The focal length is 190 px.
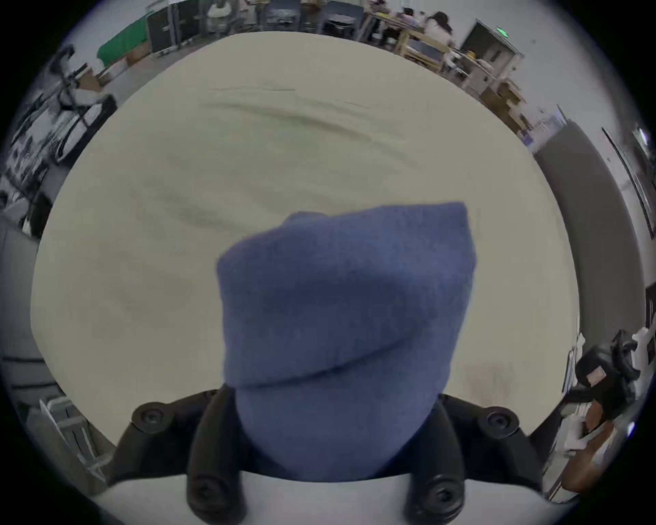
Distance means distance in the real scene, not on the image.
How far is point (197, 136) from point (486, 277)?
18.69 inches

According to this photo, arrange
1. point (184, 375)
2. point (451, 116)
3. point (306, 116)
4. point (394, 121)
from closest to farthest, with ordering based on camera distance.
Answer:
point (184, 375) → point (306, 116) → point (394, 121) → point (451, 116)

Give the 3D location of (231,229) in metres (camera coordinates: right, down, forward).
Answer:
(-0.098, -0.035, 0.179)

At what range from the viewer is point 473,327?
204mm

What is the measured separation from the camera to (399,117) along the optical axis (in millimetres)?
292

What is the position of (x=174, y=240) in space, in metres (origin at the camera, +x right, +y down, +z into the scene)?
(-0.165, -0.025, 0.166)

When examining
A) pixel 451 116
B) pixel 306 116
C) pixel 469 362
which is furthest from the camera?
pixel 451 116

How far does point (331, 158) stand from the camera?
226 mm

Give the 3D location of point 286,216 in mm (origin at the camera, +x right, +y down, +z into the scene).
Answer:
(-43, -48, 193)

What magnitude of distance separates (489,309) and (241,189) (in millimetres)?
365

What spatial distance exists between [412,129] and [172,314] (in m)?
0.46

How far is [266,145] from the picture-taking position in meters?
0.21

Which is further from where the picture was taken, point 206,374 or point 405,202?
point 405,202

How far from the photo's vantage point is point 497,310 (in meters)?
0.22

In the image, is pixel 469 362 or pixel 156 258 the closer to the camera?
pixel 156 258

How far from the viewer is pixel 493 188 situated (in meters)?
0.30

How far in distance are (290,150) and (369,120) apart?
0.16 m

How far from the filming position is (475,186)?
0.927 feet

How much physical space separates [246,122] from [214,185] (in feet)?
0.41

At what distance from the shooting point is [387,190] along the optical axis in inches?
8.98

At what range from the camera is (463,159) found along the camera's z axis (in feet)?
0.99

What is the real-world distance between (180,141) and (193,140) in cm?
2.6
